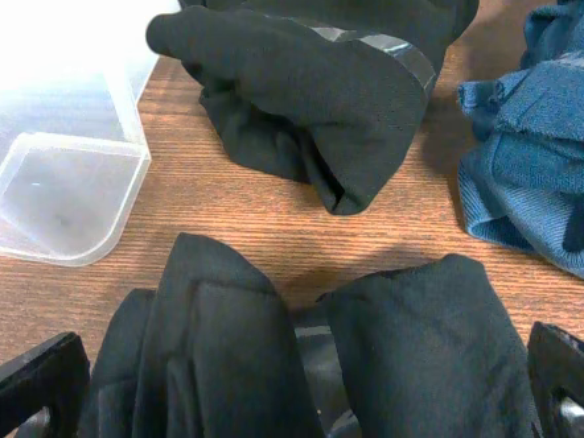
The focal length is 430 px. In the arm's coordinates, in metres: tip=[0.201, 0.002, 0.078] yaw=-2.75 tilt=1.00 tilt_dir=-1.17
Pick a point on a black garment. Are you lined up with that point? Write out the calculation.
Black garment: at (309, 41)
Spot straight below the gripper: (290, 400)
Gap right in the picture: about 0.008 m
Gap up in the picture: about 0.136 m
Picture right, in the arm's axes = (cos(yaw), sin(yaw)) = (cos(-2.75), sin(-2.75)) = (-0.924, -0.382)
Picture up, in the arm's axes = (-sin(yaw), cos(yaw)) = (0.382, -0.924)
Move = gap right * picture right + gap up * picture up = 0.008 * (-0.924, -0.382) + 0.136 * (0.382, -0.924) = (0.045, -0.129) m
Target = tip + move = (0.201, 0.002) + (0.045, -0.129) = (0.246, -0.127) m
Length of the move = sqrt(0.045^2 + (-0.129)^2) = 0.137 m
Lined up (within 0.02 m)? 0.137 >= 0.02, so no
